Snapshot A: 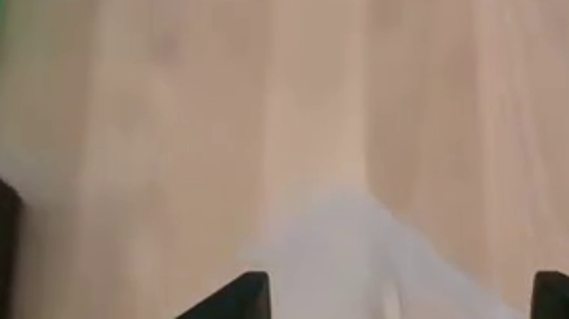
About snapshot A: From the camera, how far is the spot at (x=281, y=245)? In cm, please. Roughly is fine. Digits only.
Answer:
26
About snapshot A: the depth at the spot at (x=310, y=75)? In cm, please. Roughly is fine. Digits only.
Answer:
28
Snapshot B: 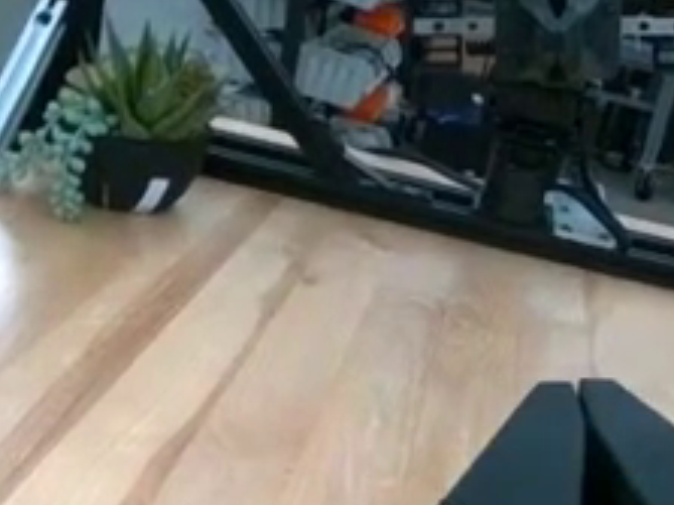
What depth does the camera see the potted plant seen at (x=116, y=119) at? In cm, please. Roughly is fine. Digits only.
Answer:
64
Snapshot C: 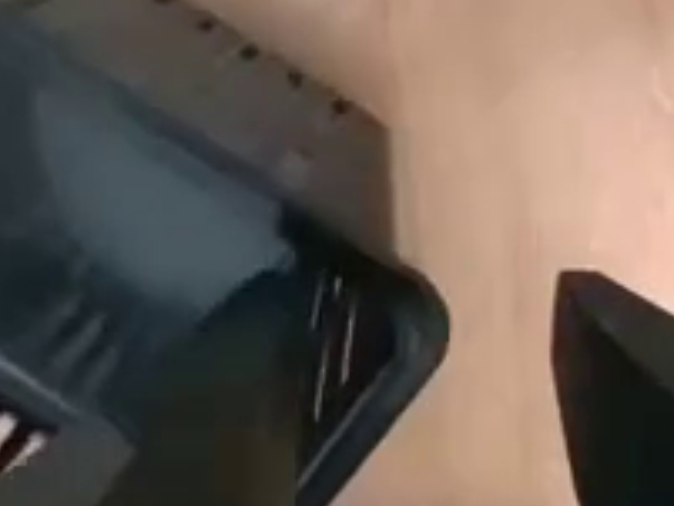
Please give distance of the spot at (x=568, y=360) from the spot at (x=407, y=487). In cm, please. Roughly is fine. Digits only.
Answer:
8
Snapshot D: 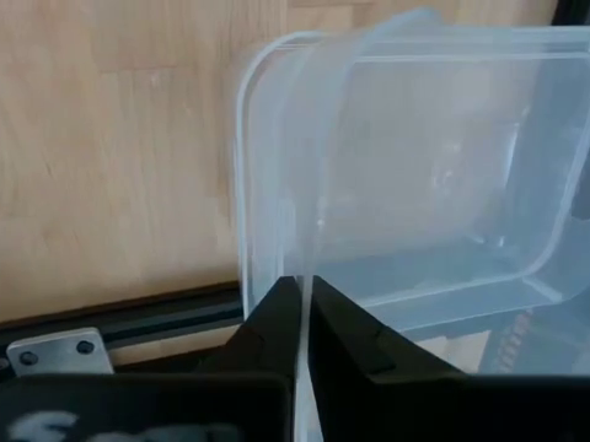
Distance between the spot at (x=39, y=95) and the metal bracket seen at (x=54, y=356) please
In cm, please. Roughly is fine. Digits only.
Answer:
14
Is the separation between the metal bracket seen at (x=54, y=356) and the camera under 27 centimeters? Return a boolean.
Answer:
True
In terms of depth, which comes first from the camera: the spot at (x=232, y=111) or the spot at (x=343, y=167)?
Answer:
spot at (x=232, y=111)
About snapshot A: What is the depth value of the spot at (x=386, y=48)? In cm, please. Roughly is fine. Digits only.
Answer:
27
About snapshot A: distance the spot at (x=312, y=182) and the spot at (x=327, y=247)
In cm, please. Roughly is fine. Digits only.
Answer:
3
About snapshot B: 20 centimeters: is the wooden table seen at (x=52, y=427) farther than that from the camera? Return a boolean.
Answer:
True
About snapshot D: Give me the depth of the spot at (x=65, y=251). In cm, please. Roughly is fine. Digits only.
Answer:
21
